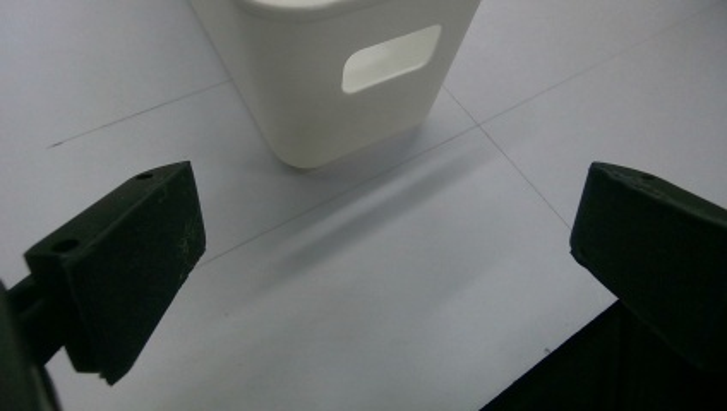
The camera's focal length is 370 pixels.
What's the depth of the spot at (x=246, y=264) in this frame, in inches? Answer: 6.4 in
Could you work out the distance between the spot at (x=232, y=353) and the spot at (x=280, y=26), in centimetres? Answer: 12.0 cm
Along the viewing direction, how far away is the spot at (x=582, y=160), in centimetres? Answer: 20.2 cm
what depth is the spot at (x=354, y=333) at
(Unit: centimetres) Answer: 15.3 cm
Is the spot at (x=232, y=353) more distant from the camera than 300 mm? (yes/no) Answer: no
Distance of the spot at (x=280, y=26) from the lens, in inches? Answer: 4.0 in
